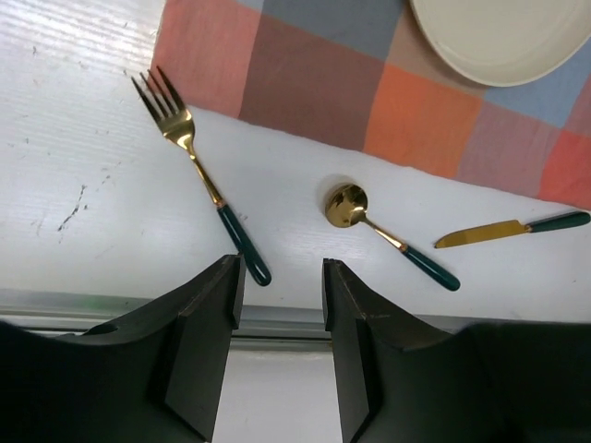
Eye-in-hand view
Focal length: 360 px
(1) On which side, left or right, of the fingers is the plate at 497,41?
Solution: right
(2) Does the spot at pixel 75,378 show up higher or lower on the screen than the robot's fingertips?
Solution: lower
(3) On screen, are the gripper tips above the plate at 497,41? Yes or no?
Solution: no
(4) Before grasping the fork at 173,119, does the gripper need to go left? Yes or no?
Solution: yes
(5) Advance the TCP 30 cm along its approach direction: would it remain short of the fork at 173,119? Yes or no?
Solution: no
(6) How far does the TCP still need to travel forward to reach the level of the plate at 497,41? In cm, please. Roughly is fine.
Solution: about 23 cm
